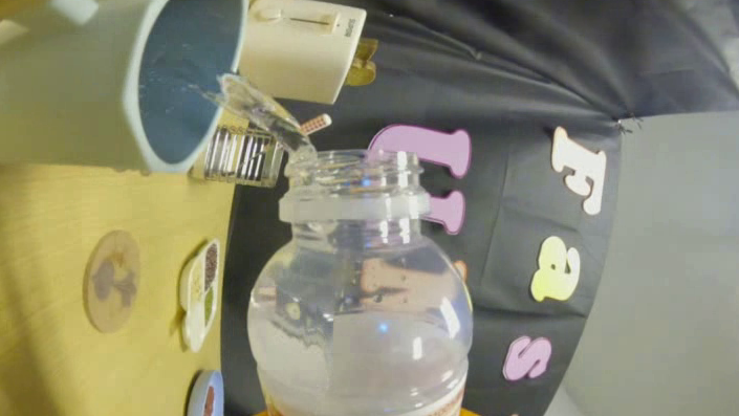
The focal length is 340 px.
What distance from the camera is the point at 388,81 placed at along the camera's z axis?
0.88m

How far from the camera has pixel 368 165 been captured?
88 millimetres

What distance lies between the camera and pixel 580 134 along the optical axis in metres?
1.10

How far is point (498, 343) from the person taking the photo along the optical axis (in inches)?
38.50

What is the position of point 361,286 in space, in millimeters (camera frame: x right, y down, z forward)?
(-2, 22, 81)

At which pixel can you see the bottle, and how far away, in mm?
(360, 345), 75 mm

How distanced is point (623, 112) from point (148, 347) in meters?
1.57

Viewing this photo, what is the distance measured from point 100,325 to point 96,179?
104 millimetres

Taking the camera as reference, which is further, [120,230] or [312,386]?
[120,230]

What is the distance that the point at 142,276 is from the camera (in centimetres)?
23.0

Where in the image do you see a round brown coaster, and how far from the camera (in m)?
(111, 282), 0.177 m

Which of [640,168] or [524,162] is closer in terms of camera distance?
[524,162]

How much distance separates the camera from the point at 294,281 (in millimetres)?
86

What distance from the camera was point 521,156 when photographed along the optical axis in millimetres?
1012

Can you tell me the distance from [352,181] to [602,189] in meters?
1.42

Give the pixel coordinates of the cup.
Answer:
[101, 72]

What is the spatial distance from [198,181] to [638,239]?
170.8cm

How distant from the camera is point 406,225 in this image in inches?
3.54

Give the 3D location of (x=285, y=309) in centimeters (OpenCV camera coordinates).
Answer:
(-2.2, 2.9, 8.3)

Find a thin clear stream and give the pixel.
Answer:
(257, 109)

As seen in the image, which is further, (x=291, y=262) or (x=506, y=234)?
(x=506, y=234)
